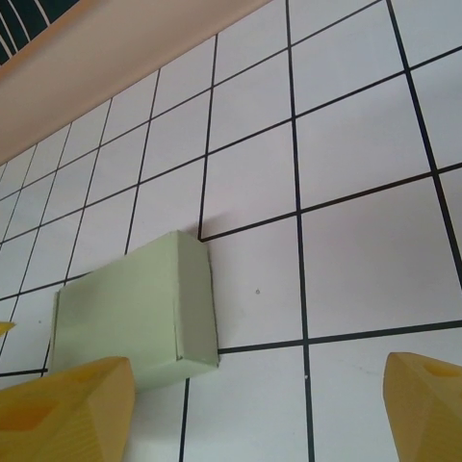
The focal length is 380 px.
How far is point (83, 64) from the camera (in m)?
0.569
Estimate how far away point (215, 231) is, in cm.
34.1
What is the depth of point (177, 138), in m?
0.436
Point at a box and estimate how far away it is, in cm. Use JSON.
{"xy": [143, 308], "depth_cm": 28.4}
